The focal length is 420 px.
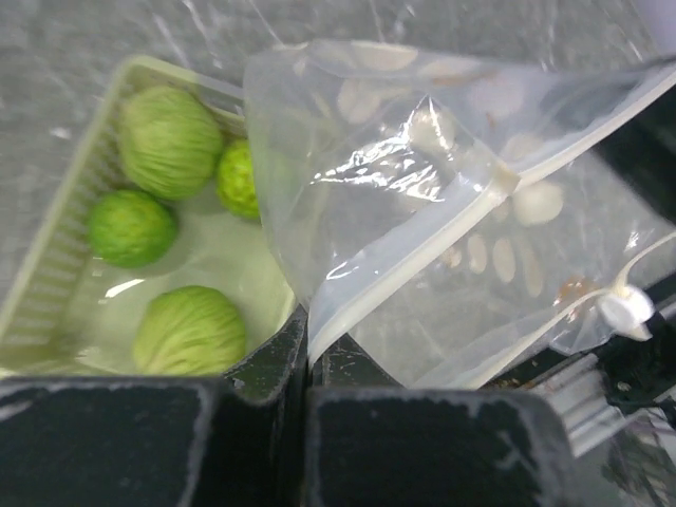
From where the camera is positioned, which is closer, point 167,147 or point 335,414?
point 335,414

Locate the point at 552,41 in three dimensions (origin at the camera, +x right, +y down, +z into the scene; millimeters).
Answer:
(297, -295, 562)

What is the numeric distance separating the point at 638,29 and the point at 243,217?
62.9 cm

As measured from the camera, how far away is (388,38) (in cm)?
51.4

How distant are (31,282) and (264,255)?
0.664 ft

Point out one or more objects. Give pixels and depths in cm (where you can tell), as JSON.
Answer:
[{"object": "basket", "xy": [42, 285], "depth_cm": 34.3}, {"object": "white slider", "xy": [625, 306]}]

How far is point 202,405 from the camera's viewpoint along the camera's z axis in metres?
0.042

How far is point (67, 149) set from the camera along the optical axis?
422 mm

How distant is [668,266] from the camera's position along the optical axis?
1.743 ft

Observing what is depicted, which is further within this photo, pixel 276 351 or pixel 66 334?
pixel 66 334

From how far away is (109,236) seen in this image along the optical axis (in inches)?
13.93

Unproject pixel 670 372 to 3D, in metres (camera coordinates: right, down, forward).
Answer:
(0.392, 0.137, 0.481)

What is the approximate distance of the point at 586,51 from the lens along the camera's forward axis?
57.0cm

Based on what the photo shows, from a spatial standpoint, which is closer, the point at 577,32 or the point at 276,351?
the point at 276,351

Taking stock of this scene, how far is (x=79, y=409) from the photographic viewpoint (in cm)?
3.2

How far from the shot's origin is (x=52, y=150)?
419 mm

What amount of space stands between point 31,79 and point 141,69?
0.507 ft

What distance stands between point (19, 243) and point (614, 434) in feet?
2.222
